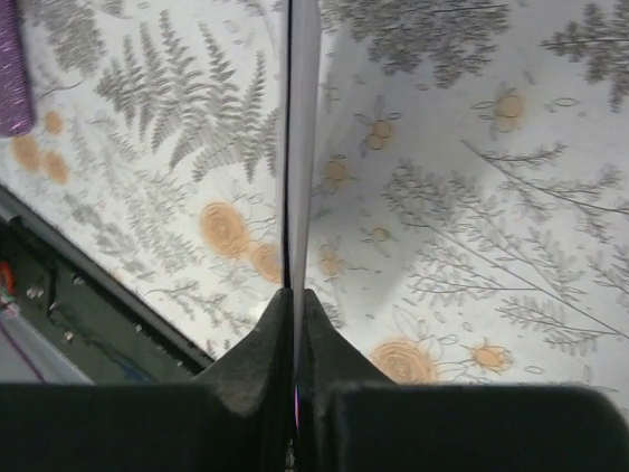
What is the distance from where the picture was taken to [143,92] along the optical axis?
31.8cm

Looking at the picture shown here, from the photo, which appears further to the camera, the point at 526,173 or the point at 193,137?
the point at 193,137

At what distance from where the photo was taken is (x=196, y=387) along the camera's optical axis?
0.110 feet

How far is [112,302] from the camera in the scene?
0.43 metres

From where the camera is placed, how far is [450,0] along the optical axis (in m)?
0.21

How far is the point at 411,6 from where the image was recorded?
0.22 meters

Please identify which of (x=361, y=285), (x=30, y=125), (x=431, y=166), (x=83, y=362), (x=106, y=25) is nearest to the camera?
(x=431, y=166)

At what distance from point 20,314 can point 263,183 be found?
38.2cm

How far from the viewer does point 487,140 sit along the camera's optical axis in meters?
0.23

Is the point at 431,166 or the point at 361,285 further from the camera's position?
the point at 361,285

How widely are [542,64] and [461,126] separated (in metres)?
0.04

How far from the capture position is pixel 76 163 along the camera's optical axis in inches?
14.91

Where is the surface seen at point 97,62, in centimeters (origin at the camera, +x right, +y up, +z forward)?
(-15.0, 12.0, 32.8)

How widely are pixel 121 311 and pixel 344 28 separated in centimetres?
31.3

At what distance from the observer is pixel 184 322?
385 mm

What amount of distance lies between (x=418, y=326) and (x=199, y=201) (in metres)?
0.17

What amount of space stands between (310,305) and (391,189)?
150 millimetres

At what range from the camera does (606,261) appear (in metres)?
0.22

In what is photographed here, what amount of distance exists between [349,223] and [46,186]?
0.29 m

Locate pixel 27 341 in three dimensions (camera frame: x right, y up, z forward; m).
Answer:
(-0.328, -0.121, 0.537)

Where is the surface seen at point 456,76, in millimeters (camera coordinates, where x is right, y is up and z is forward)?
(65, 73, 224)

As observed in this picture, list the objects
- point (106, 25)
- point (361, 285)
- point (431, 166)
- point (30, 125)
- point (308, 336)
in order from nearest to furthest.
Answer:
1. point (308, 336)
2. point (431, 166)
3. point (361, 285)
4. point (106, 25)
5. point (30, 125)

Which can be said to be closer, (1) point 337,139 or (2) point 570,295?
(2) point 570,295
